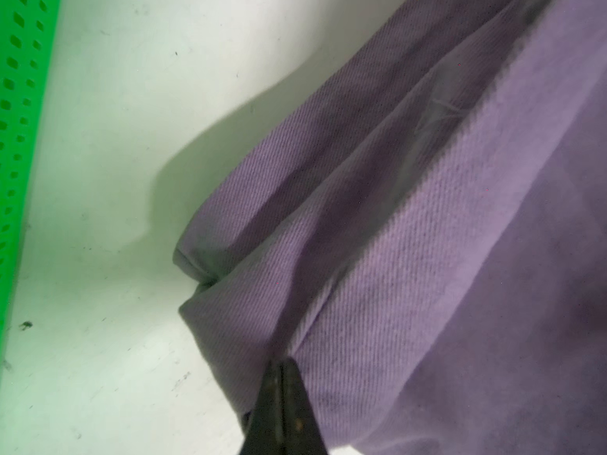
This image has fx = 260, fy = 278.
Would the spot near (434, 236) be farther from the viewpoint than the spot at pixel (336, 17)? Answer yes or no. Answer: No.
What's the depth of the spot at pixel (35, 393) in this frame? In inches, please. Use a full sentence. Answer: From the lens, the spot at pixel (35, 393) is about 5 in away.
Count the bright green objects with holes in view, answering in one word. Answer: One
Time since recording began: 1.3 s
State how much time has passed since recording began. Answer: 1.3 seconds
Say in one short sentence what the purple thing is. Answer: It is a piece of folded, ribbed fabric, possibly a garment.
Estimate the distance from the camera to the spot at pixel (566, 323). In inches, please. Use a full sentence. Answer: The depth of the spot at pixel (566, 323) is 5 in.
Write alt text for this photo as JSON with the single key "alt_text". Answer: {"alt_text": "A dark gripper tip over folded purple ribbed fabric on a pale, marked surface, with a bright green perforated edge at the left."}
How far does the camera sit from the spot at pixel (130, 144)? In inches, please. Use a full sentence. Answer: The camera sees the spot at pixel (130, 144) at a depth of 5 in.
